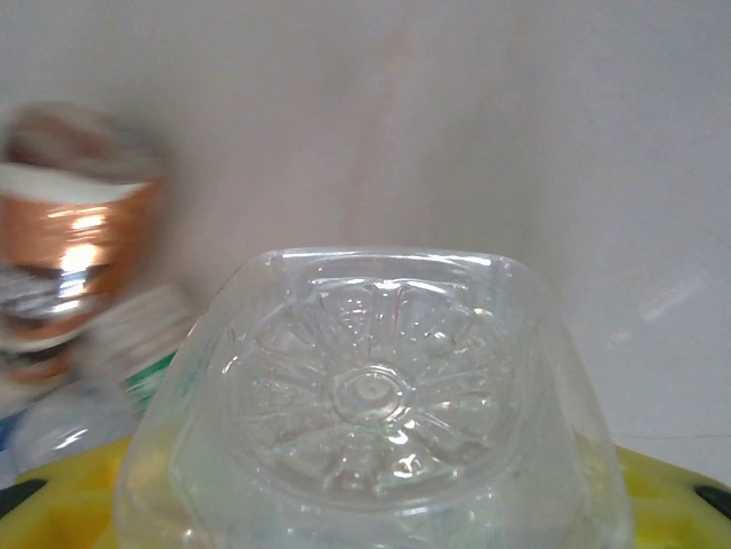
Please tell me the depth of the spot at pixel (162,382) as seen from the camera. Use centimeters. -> Roughly 19.1 cm.
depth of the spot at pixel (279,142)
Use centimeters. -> Roughly 19.8 cm.
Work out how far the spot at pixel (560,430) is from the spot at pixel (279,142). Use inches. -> Roughly 6.6 in.
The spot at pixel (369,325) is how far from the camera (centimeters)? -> Roughly 18.7 cm.
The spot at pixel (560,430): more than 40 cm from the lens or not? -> Nope.
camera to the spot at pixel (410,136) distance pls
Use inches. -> Roughly 7.3 in.
